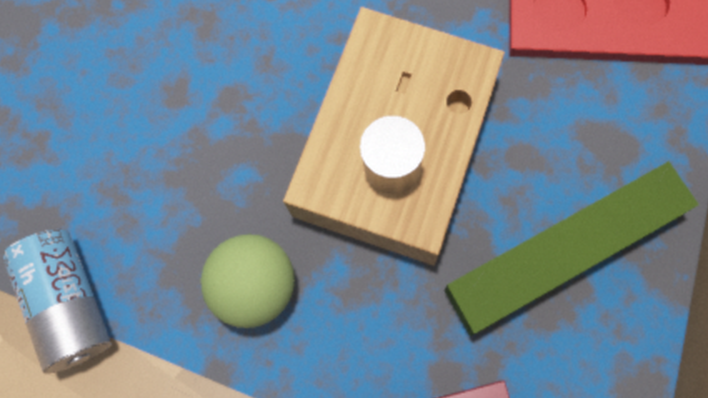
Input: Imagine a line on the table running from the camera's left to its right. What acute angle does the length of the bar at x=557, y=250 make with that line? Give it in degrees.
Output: 28
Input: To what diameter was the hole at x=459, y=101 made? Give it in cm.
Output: 1.1
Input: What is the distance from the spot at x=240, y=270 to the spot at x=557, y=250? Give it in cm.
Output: 12.3
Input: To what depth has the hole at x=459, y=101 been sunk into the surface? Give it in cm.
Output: 1.3
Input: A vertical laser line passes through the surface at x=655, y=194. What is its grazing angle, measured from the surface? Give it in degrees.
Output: 90
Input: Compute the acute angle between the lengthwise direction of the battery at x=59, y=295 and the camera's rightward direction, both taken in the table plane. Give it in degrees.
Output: 64
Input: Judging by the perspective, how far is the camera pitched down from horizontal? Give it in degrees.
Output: 76
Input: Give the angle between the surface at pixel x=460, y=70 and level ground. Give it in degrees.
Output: 0
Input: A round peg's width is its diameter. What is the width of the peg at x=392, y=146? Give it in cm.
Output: 2.3
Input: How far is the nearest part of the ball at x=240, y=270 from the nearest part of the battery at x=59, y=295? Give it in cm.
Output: 4.1
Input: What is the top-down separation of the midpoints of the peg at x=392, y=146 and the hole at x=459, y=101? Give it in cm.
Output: 3.8
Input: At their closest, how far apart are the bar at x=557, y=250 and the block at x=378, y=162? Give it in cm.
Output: 1.1
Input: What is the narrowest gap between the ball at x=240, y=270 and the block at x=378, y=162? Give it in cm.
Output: 1.4
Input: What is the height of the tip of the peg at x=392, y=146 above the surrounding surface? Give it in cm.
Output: 2.6
